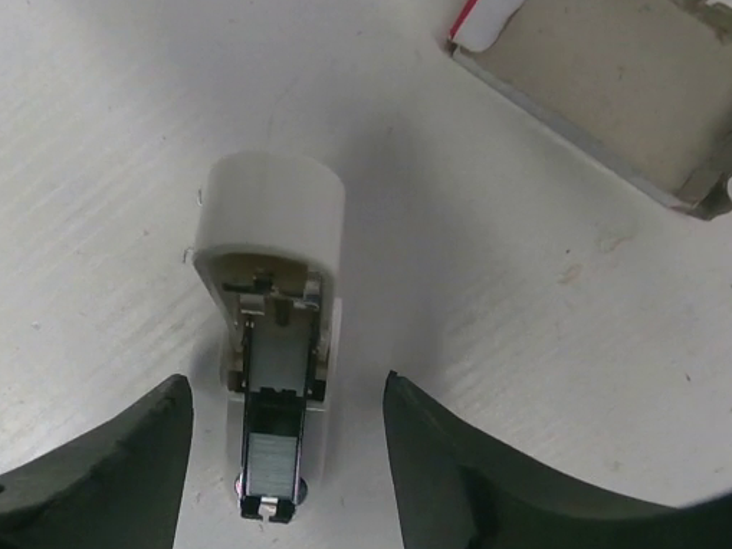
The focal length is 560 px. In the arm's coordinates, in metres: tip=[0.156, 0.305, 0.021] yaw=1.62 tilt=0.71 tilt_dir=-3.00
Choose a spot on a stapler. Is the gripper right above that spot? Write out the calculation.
Stapler: at (271, 332)
Where the gripper would land: (288, 387)
Offset right in the image: about -0.002 m
Offset up in the image: about 0.018 m
Image right, in the arm's axes = (cos(yaw), sin(yaw)) = (cos(1.62), sin(1.62)) = (-0.049, 0.999)
Image up, in the arm's axes = (-sin(yaw), cos(yaw)) = (-0.999, -0.049)
Move = offset right * image right + offset up * image up = -0.002 * (-0.049, 0.999) + 0.018 * (-0.999, -0.049) = (-0.018, -0.003) m
New position = tip + move = (0.156, 0.305) + (-0.018, -0.003) = (0.138, 0.302) m
Distance to move = sqrt((-0.018)^2 + (-0.003)^2) = 0.018 m
Lined up (within 0.02 m)? 0.018 < 0.02, so yes
